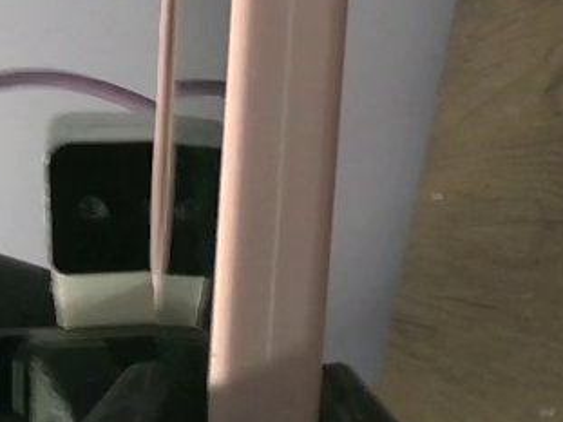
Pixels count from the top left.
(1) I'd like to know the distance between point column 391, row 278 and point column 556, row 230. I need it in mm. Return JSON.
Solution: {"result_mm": 321}
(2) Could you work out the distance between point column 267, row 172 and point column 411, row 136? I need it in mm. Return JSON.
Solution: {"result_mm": 732}
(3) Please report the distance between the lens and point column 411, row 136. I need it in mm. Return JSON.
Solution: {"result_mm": 789}
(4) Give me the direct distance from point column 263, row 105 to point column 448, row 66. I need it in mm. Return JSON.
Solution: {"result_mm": 676}
